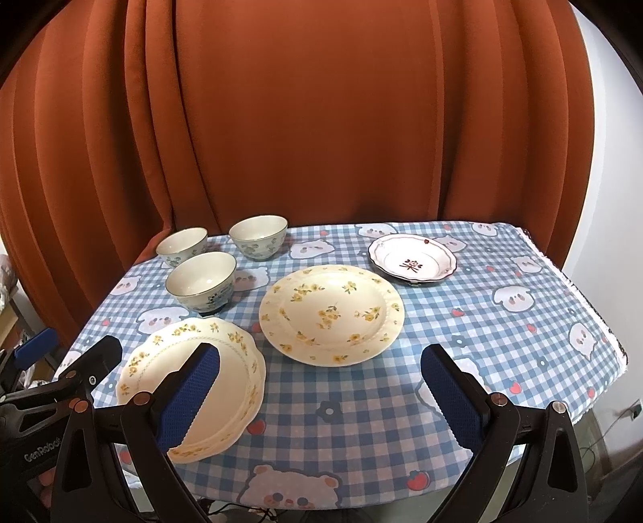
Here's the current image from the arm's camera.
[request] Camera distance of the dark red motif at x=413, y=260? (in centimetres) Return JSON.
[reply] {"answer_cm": 49.4}
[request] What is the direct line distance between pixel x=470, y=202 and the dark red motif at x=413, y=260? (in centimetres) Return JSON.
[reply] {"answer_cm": 33.4}
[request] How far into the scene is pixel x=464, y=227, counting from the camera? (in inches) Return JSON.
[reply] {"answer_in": 24.1}
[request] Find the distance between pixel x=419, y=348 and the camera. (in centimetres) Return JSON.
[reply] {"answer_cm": 31.8}
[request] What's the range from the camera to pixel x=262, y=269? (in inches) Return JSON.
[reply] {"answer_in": 19.9}
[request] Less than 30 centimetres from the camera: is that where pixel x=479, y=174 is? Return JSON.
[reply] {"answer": false}
